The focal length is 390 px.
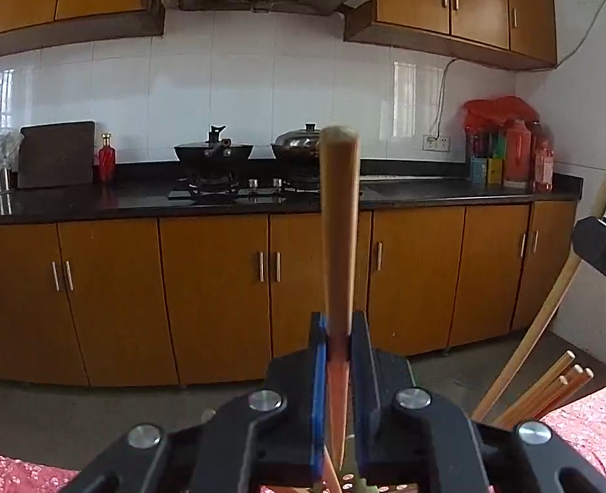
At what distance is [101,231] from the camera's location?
48.10 inches

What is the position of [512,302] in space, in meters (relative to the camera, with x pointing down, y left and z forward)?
(0.285, -1.019, 1.717)

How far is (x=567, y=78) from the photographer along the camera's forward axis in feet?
5.294

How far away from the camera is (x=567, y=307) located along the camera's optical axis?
1.764 m

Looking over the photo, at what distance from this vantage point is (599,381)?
1368 mm

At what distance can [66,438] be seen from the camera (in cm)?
111.4

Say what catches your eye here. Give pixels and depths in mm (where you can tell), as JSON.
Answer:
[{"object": "black counter", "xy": [149, 199], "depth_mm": 1354}, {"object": "stove", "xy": [225, 183], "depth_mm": 1522}, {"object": "wooden chopstick", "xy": [340, 221]}]

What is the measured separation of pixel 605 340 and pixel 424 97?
1.612m

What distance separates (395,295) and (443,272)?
0.761ft

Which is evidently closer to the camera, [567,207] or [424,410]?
[424,410]

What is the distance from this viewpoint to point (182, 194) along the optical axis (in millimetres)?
1412

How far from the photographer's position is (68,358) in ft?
4.326

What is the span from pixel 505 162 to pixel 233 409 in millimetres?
2095

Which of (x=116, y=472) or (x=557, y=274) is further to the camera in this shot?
(x=557, y=274)

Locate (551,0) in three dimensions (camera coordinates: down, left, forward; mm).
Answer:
(-1382, -1370, 1543)

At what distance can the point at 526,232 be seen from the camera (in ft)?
5.308

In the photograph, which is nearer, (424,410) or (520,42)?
(424,410)

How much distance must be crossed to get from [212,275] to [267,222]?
0.890 feet
